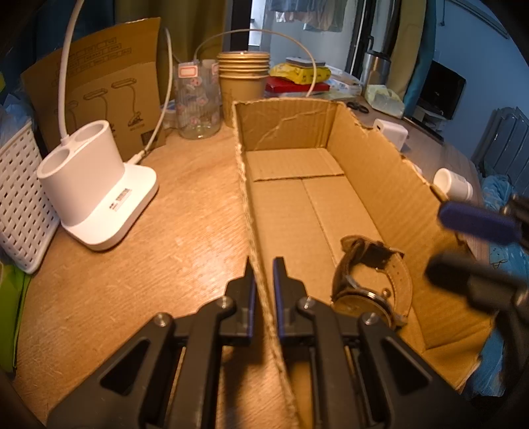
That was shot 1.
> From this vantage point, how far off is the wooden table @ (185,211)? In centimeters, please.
16.9 centimetres
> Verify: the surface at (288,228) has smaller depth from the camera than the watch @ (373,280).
no
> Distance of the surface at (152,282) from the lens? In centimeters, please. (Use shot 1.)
12.4 centimetres
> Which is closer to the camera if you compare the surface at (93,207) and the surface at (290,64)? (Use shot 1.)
the surface at (93,207)
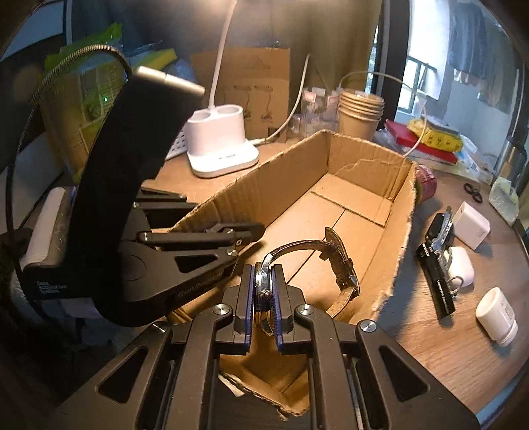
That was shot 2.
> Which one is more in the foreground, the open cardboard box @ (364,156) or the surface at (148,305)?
the surface at (148,305)
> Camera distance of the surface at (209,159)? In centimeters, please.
28.9 centimetres
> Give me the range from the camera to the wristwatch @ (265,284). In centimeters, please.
10.4 centimetres
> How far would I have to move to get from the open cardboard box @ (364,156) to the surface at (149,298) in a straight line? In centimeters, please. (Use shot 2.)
26.1 centimetres
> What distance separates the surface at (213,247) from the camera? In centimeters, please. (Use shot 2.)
12.7 centimetres
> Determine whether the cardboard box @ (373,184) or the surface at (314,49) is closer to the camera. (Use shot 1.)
the cardboard box @ (373,184)
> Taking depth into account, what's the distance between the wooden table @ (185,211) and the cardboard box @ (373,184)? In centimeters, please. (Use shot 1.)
17.3 centimetres
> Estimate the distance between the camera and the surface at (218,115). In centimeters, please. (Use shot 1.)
25.0 centimetres
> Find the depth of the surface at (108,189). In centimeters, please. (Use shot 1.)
15.7 centimetres
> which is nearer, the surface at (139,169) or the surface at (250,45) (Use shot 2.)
the surface at (139,169)
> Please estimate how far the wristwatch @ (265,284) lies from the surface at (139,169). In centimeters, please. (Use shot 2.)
8.1 centimetres
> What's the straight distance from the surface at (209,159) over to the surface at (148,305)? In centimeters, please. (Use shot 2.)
25.4 centimetres
